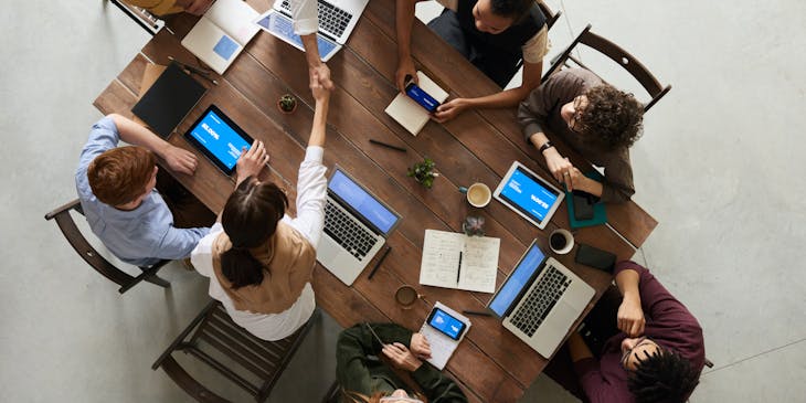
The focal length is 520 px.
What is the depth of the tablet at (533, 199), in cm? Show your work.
Edges: (502, 177), (555, 212)
True span across the line of sight ≈ 26.3 cm
Span in pixels = √((555 - 502)² + (212 - 177)²) = 64 px
Distance = focal length · true span / span in pixels = 520 · 26.3 / 64 = 213.7 cm
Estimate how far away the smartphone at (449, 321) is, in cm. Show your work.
Edges: (429, 313), (463, 333)
True span across the line of sight ≈ 15.3 cm
Span in pixels = √((463 - 429)² + (333 - 313)²) = 39 px
Distance = focal length · true span / span in pixels = 520 · 15.3 / 39 = 204.0 cm
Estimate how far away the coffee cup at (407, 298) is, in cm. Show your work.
Edges: (397, 288), (416, 303)
True span across the line of sight ≈ 9.4 cm
Span in pixels = √((416 - 397)² + (303 - 288)²) = 24 px
Distance = focal length · true span / span in pixels = 520 · 9.4 / 24 = 203.7 cm
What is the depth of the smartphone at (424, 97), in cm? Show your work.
Edges: (406, 85), (436, 109)
True span across the line of sight ≈ 16.1 cm
Span in pixels = √((436 - 406)² + (109 - 85)²) = 38 px
Distance = focal length · true span / span in pixels = 520 · 16.1 / 38 = 220.3 cm
